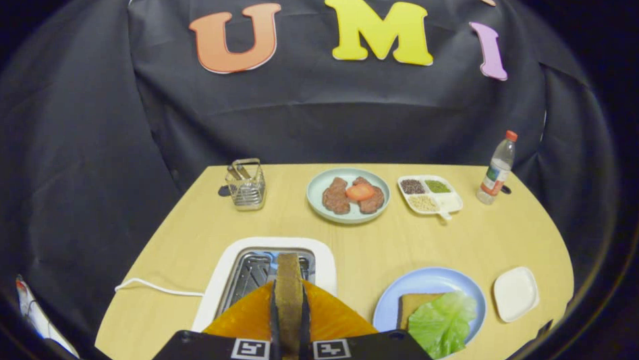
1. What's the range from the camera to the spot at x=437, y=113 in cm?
The spot at x=437, y=113 sits about 67.9 cm away.
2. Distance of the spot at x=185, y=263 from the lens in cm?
34.1 cm or so.
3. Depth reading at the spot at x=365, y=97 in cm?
It's roughly 65.9 cm from the lens.
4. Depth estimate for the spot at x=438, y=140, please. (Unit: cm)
The spot at x=438, y=140 sits about 74.1 cm away.
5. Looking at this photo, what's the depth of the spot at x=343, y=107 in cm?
67.6 cm, roughly.
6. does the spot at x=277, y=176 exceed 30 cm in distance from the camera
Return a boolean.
true
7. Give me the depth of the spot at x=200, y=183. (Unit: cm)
Looks like 62.4 cm.
